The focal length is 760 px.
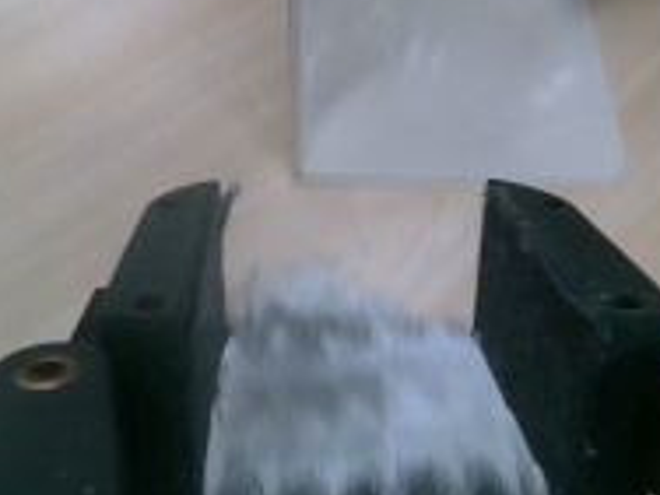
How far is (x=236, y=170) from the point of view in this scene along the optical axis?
0.19 meters

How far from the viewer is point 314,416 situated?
0.531 ft

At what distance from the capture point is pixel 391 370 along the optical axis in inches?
6.58

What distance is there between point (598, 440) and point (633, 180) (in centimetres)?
13.7

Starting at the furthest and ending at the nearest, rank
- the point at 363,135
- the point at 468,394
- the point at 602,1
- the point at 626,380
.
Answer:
the point at 602,1 → the point at 363,135 → the point at 468,394 → the point at 626,380

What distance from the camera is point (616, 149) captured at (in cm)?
20.3

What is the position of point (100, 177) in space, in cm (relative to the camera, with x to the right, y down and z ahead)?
(-5.8, -1.8, 18.9)

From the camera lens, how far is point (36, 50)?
204 mm

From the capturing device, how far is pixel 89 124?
0.641 feet

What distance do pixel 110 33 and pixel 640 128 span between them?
0.483 ft

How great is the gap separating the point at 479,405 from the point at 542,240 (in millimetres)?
84

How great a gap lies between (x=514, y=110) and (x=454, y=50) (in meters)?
0.02

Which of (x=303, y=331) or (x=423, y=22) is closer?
(x=303, y=331)

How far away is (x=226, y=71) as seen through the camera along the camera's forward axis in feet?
0.67

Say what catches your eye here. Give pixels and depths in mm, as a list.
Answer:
- cloth (359, 426): 161 mm

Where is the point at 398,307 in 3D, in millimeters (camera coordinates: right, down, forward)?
(15, 13, 179)

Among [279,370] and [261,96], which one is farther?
[261,96]

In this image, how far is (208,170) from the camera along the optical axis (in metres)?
0.19
